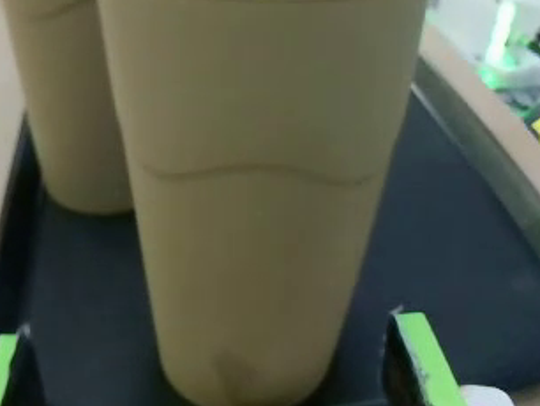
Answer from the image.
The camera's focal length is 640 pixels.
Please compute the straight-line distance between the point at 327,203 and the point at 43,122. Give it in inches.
6.5 inches
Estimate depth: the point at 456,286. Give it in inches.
10.8 inches
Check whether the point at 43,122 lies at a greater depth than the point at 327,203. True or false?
true
